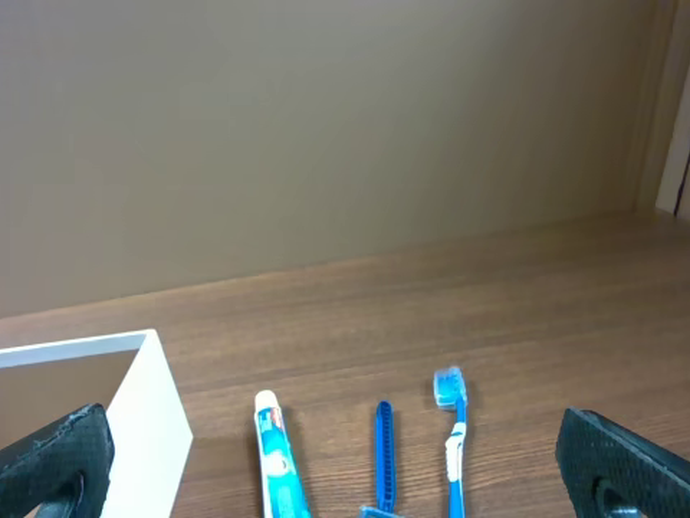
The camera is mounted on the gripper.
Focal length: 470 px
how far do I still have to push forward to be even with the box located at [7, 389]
18.3cm.
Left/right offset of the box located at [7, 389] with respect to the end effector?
23.9cm to the left.
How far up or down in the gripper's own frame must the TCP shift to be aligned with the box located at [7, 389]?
14.8cm down.
